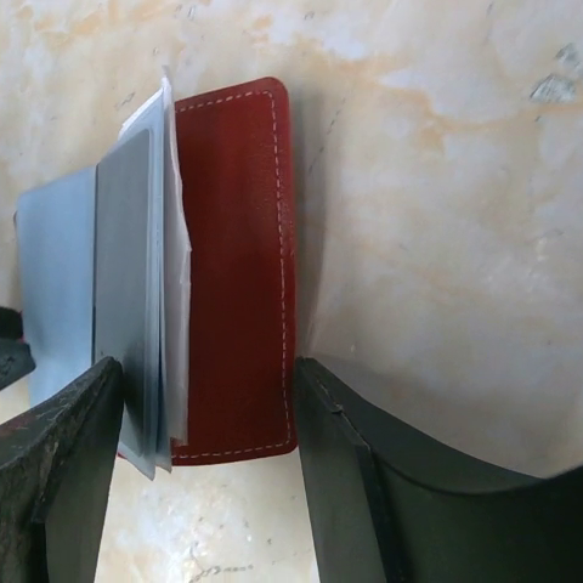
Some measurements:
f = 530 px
teleop check: sideways distance from claw to the red cover at 233,120? In mm, please. -> right: 6 mm
If the end effector travels 70 mm straight along where it's pointed, does it stop short of the red cover at 233,120? -> no
